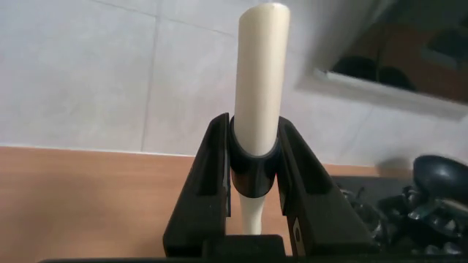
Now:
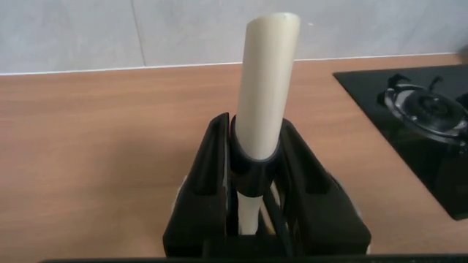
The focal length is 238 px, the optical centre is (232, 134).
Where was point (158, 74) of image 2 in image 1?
[151, 161]
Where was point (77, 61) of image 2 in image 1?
[82, 142]
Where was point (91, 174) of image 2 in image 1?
[90, 252]
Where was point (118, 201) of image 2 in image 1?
out of view
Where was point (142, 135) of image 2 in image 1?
[136, 217]
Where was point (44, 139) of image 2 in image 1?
[49, 216]
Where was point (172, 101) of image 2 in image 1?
[162, 187]
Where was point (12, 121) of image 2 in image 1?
[20, 195]
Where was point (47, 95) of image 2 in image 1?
[53, 172]
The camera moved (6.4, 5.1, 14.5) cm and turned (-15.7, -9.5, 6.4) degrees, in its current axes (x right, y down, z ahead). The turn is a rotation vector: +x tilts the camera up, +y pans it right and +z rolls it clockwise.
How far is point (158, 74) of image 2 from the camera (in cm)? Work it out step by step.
In image 1: (151, 161)
Lens distortion: small
Corrected for the turn = (151, 161) rotated by (15.7, 9.5, -6.4) degrees = (193, 102)
Parallax in x = 193 − 158 = 35 px
Pixels from centre = 193 − 232 = -39 px
Depth = (focal length × move right − pixels from centre × move ahead) ÷ parallax = (238 × 6.4 − (-39) × 14.5) ÷ 35 = (1523.2 − (-565.5)) ÷ 35 = 2088.7 ÷ 35 = 59.7 cm
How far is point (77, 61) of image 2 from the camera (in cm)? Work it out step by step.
In image 1: (82, 142)
Lens distortion: small
Corrected for the turn = (82, 142) rotated by (15.7, 9.5, -6.4) degrees = (128, 92)
Parallax in x = 128 − 77 = 51 px
Pixels from centre = 128 − 232 = -104 px
Depth = (focal length × move right − pixels from centre × move ahead) ÷ parallax = (238 × 6.4 − (-104) × 14.5) ÷ 51 = (1523.2 − (-1508)) ÷ 51 = 3031.2 ÷ 51 = 59.4 cm
